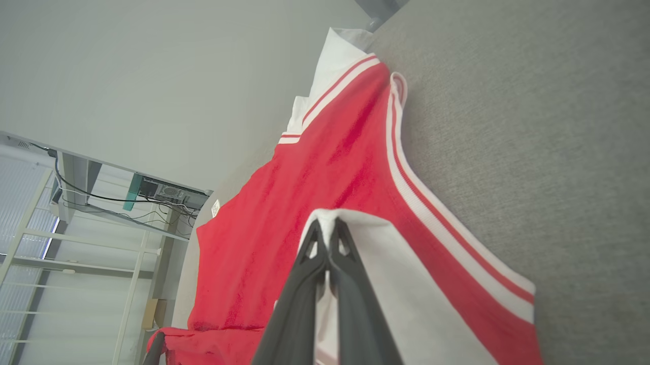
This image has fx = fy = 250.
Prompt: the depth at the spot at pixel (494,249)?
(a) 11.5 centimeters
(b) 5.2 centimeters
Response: (a) 11.5 centimeters

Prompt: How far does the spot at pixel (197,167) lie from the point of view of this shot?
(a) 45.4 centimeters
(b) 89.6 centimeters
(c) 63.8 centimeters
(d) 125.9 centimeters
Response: (b) 89.6 centimeters

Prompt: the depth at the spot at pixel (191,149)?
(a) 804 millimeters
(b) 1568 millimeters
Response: (a) 804 millimeters

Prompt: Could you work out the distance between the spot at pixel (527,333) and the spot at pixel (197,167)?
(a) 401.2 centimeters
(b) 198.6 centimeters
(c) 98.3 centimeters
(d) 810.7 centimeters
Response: (c) 98.3 centimeters

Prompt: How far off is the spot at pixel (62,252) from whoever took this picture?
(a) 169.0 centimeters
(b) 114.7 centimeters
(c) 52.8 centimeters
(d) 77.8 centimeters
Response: (a) 169.0 centimeters

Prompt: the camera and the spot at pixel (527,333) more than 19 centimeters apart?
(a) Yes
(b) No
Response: (b) No

